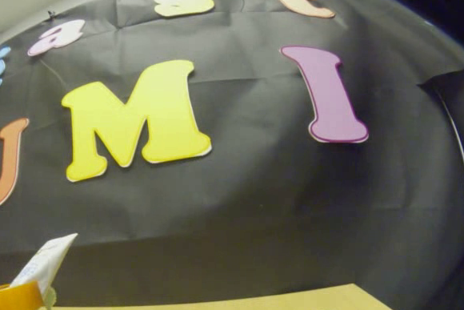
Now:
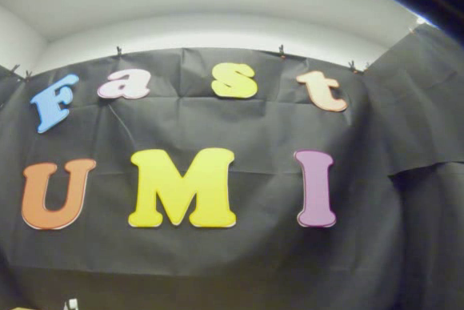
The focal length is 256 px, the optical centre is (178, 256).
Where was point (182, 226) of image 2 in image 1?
[135, 166]
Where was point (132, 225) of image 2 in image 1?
[72, 180]
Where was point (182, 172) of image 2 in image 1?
[125, 99]
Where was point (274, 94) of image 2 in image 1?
[237, 6]
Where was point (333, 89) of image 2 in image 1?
[310, 0]
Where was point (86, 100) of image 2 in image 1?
[19, 64]
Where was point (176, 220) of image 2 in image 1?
[125, 160]
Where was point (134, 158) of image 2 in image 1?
[65, 100]
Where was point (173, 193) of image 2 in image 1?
[116, 127]
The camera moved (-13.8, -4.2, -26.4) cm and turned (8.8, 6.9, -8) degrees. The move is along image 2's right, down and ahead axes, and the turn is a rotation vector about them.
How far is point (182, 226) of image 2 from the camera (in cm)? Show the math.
Match in image 1: (135, 166)
Lens distortion: too large to triangulate
Estimated depth ≈ 77.8 cm
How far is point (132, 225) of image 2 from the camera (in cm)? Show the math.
Match in image 1: (72, 180)
Lens distortion: too large to triangulate
Estimated depth ≈ 79.2 cm
